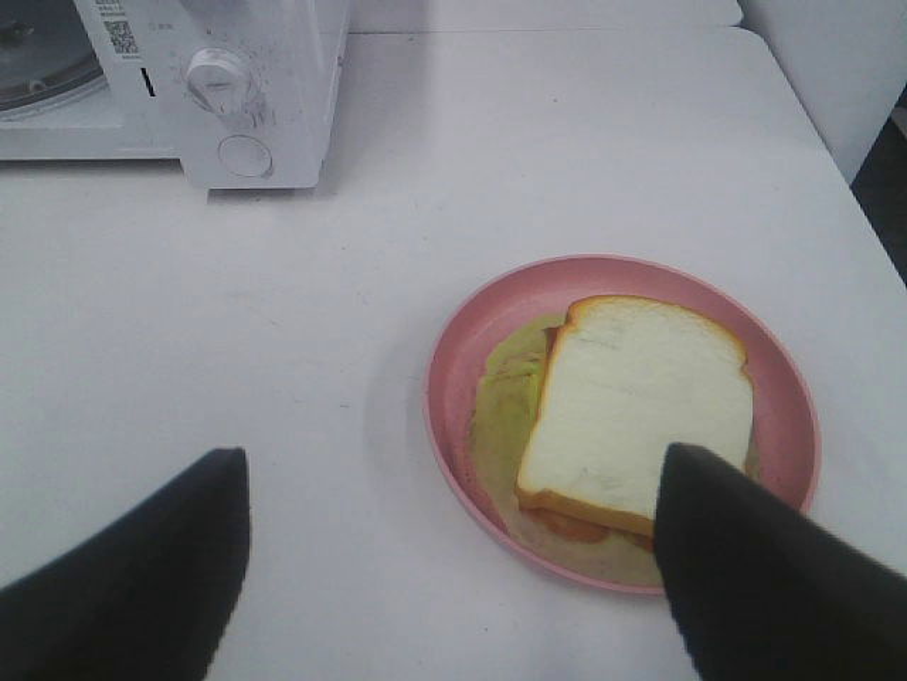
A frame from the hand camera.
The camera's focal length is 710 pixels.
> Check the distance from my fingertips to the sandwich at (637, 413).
The separation between the fingertips and the sandwich at (637, 413) measures 0.253 m.
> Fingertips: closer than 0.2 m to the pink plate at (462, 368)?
no
